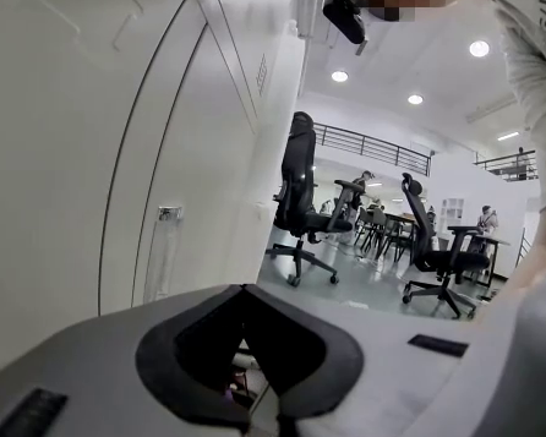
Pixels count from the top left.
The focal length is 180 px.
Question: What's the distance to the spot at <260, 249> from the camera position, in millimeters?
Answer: 417 mm or so.

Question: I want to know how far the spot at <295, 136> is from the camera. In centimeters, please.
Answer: 130.1 cm or so.

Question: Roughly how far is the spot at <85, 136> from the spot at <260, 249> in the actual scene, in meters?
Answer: About 0.387 m, straight-line.

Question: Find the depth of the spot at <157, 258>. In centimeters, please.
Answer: Looks like 13.3 cm.

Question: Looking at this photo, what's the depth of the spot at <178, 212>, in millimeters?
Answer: 147 mm or so.

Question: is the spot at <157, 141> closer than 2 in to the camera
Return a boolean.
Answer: false

